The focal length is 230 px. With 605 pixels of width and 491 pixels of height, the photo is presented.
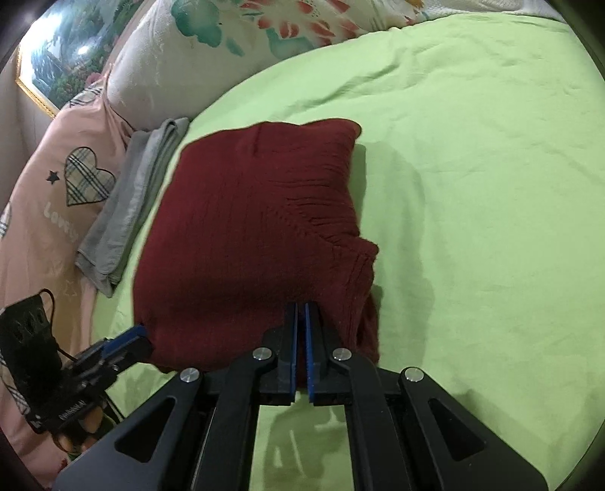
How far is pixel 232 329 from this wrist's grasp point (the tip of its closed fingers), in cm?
4.4

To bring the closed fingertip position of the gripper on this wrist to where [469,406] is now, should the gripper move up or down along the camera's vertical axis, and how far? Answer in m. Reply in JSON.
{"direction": "down", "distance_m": 0.040}

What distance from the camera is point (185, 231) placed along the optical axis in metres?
0.16

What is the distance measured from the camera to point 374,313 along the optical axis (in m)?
0.13

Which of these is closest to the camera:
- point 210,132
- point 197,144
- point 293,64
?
point 197,144

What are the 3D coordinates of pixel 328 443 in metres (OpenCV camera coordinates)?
(0.017, 0.114, 0.103)

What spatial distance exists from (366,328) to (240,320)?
0.240 ft

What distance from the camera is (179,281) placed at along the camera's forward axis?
14.5 centimetres

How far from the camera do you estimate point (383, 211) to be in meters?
0.16

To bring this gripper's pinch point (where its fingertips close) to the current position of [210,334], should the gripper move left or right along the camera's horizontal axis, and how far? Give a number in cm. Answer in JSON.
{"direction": "left", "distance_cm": 5.9}

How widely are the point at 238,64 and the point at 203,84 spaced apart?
10.6cm

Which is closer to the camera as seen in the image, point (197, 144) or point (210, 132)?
point (197, 144)

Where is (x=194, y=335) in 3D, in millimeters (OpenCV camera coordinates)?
(-72, 58, 140)

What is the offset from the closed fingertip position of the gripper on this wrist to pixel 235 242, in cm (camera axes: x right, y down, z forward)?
(-4.1, -4.1, 1.2)

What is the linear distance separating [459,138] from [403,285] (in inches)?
5.17

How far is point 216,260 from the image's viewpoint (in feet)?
0.46

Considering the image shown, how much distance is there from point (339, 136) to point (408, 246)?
9.8 cm

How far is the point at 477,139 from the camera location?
129 mm

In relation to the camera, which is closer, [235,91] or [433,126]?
[433,126]

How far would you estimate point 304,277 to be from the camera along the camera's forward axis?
12.2cm

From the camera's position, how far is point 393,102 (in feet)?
0.68

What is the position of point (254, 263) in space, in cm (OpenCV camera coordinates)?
(-2.6, 0.7, 13.2)

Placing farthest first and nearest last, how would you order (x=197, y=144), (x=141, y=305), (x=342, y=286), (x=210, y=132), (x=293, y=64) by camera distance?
(x=210, y=132) > (x=293, y=64) > (x=197, y=144) > (x=141, y=305) > (x=342, y=286)

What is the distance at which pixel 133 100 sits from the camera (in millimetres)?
446

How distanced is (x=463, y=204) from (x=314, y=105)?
23.7cm

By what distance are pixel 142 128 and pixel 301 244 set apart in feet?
2.50
